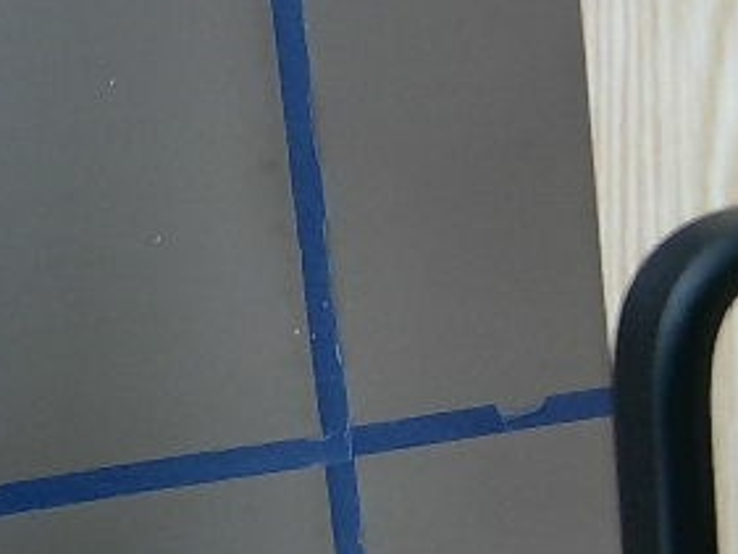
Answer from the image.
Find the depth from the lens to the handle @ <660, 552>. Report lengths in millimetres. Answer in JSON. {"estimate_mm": 134}
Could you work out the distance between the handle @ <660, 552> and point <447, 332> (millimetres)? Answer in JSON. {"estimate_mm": 262}
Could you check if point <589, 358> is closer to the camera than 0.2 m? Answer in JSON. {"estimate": false}
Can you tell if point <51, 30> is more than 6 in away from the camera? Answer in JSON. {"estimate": true}
